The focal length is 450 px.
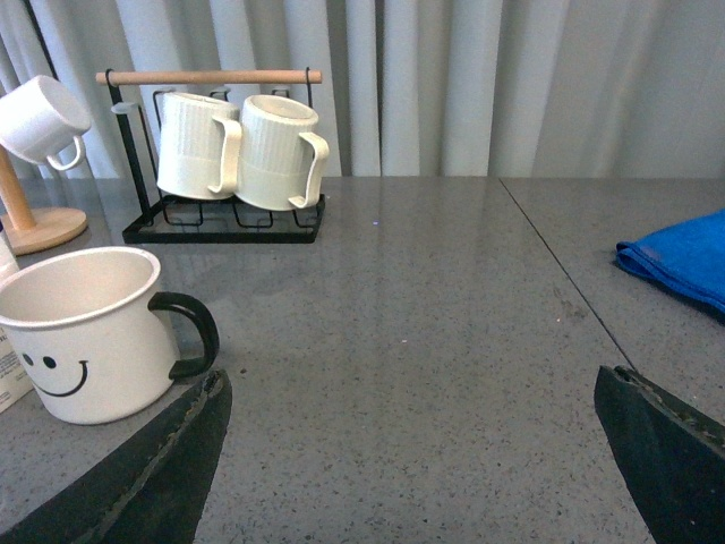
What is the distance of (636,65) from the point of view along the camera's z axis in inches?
26.53

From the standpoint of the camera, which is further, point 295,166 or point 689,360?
point 295,166

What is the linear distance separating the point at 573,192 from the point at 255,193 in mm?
472

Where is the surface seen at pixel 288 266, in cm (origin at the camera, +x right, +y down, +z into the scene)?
(-7.9, -1.1, 47.8)

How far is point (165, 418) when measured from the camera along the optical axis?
0.08 m

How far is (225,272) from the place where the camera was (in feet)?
1.53

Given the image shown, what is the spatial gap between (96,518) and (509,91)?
2.481 ft

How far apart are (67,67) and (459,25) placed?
22.67 inches

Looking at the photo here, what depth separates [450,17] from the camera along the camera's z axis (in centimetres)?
64.7

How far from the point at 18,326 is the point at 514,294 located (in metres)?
0.38

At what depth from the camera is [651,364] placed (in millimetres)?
336

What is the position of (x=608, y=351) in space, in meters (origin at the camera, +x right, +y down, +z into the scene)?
(0.191, 0.058, 0.349)

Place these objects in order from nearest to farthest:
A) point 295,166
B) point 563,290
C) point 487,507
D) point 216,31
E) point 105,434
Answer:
1. point 487,507
2. point 105,434
3. point 563,290
4. point 295,166
5. point 216,31

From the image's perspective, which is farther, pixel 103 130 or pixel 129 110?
pixel 103 130

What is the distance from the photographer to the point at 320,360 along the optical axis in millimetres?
345

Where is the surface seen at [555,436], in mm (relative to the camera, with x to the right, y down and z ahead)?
(120, 100, 280)

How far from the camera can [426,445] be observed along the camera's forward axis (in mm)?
275

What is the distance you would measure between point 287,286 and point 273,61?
0.42 metres

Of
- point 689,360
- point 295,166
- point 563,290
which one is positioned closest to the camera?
point 689,360

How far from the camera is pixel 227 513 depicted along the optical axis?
0.24 metres

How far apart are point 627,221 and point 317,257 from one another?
15.67 inches

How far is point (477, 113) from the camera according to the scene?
0.69 metres
